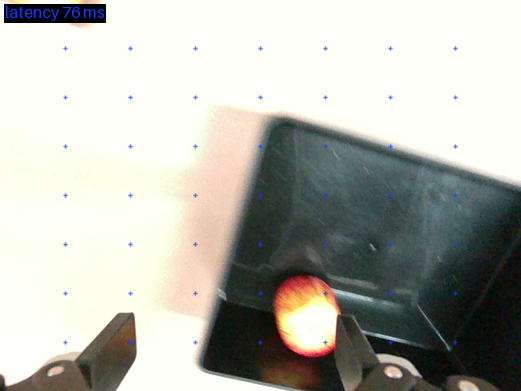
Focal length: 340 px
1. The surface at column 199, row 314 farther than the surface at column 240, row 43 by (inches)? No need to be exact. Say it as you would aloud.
four inches
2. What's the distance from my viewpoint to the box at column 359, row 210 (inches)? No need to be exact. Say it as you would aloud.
fourteen inches
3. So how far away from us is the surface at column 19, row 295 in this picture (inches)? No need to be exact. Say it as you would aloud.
sixteen inches
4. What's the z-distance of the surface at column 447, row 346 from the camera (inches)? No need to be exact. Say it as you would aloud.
sixteen inches
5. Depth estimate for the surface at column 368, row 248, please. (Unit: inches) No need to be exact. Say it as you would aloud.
fifteen inches
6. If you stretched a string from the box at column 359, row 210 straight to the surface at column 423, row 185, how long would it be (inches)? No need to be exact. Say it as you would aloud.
three inches
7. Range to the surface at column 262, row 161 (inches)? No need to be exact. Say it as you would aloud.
thirteen inches
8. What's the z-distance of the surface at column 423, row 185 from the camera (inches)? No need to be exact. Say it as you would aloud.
fourteen inches
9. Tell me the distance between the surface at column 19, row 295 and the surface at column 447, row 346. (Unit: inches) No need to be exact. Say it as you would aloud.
twenty-one inches
